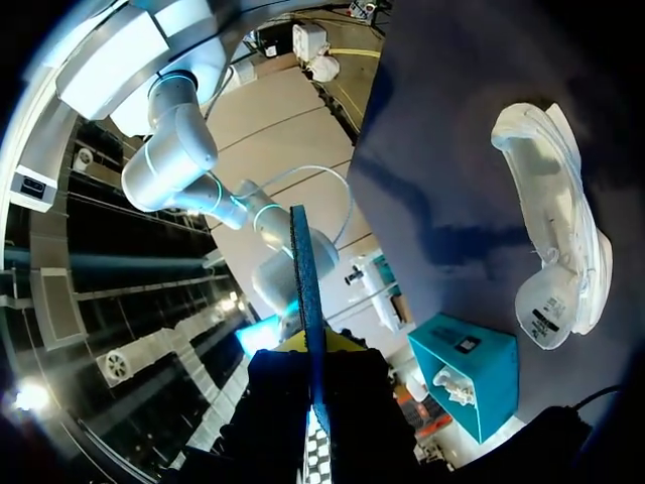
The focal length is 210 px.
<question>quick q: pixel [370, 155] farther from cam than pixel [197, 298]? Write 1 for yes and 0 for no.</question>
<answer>0</answer>
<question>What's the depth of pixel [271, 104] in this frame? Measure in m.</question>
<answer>Somewhere near 2.09 m.</answer>
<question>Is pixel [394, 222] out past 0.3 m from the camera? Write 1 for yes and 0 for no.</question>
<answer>1</answer>
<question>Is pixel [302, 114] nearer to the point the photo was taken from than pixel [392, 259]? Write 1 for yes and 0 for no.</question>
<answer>0</answer>
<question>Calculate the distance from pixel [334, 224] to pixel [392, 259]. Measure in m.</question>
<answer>Around 1.35 m, point to point.</answer>
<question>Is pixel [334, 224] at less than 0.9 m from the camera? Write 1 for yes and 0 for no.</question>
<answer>0</answer>
